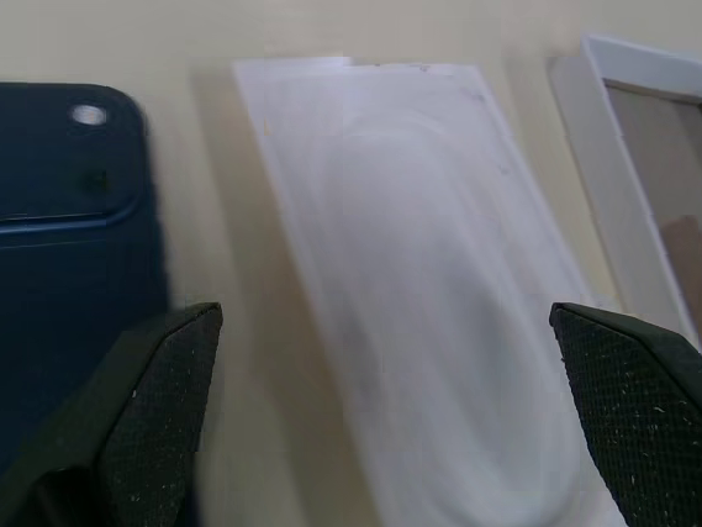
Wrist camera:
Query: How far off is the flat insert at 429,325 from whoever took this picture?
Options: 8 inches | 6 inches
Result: 6 inches
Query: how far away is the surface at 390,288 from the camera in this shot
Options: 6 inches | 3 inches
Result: 6 inches
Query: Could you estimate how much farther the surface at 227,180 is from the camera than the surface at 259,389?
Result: 1 inch
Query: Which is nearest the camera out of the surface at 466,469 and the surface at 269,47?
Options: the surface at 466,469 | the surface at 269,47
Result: the surface at 466,469
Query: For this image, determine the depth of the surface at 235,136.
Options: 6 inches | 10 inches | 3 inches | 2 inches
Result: 6 inches
